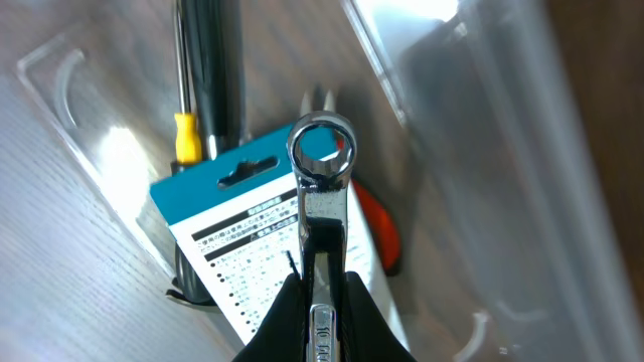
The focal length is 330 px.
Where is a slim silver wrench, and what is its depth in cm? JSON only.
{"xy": [323, 175], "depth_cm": 7.9}
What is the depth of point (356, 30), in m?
0.16
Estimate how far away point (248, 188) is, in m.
0.14
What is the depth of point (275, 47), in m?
0.16
